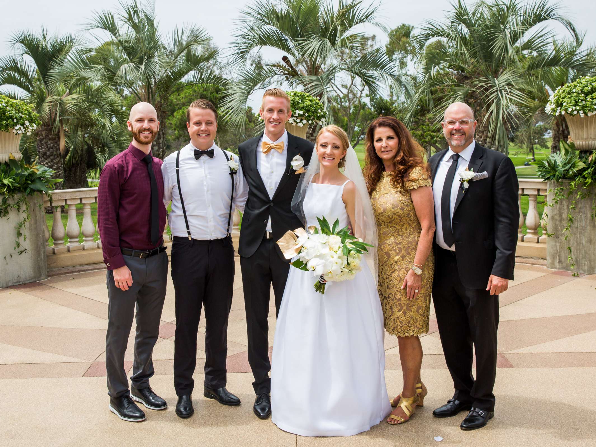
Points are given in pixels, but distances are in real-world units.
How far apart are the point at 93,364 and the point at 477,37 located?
11605 mm

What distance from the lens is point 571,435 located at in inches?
135

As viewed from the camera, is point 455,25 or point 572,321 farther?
point 455,25

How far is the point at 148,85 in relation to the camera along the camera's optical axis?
1425 cm

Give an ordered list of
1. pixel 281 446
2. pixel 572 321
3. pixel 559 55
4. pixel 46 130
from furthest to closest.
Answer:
pixel 46 130 > pixel 559 55 > pixel 572 321 > pixel 281 446

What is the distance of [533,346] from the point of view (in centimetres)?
498

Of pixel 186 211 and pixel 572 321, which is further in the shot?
pixel 572 321

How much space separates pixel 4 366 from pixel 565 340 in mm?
4994

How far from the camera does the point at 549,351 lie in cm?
483

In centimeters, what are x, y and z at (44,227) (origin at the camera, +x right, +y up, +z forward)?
(-352, -6, 756)

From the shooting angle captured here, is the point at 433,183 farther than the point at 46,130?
No

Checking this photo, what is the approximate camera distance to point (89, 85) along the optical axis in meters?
15.1

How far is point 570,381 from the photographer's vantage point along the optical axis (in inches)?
166

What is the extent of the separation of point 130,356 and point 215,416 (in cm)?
146

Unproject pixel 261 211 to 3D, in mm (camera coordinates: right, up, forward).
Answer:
(-262, 83, 3909)

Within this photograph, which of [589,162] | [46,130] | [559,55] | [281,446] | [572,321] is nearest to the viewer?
[281,446]

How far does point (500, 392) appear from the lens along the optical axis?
409 centimetres

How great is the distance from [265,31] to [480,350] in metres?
11.0

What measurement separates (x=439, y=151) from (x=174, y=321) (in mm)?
3507

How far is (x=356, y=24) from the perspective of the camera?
12933 millimetres

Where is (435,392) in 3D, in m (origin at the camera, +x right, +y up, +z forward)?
(1.04, -1.27, 4.15)

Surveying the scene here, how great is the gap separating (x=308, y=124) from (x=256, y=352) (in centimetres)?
579

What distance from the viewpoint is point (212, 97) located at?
2048cm
